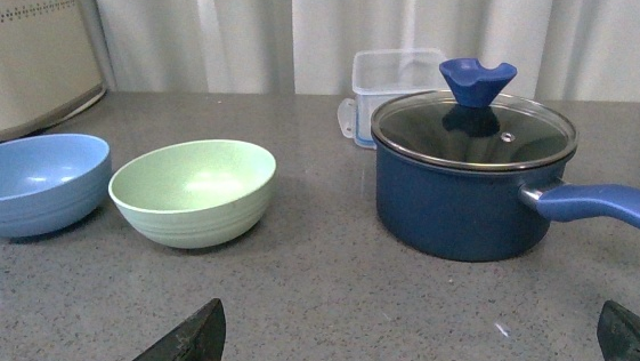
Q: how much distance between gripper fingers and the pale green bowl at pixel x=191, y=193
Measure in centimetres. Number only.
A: 37.4
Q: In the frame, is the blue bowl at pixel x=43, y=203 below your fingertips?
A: no
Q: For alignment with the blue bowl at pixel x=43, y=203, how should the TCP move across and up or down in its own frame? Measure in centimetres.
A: 26.6 to the left, 10.6 down
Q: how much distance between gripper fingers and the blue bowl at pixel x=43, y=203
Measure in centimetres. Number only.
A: 37.2
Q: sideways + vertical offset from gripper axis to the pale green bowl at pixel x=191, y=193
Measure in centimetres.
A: 17.4 to the left, 13.2 down
